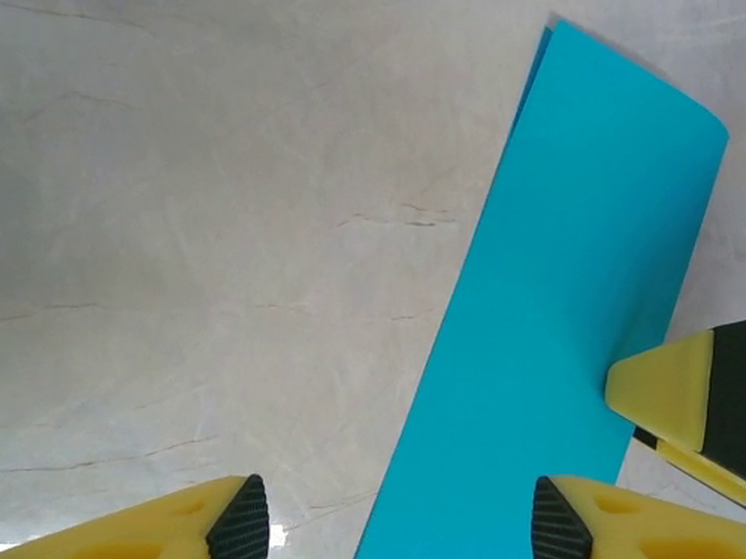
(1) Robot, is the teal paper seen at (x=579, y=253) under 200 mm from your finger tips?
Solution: Yes
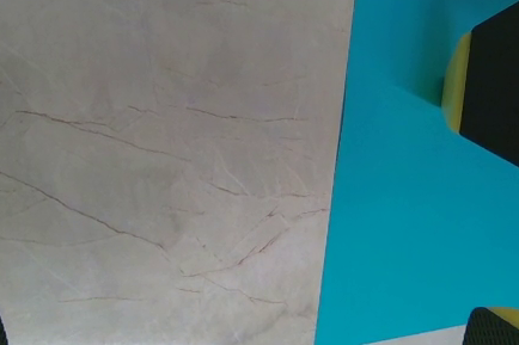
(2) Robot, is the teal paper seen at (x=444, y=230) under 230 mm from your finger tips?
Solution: Yes
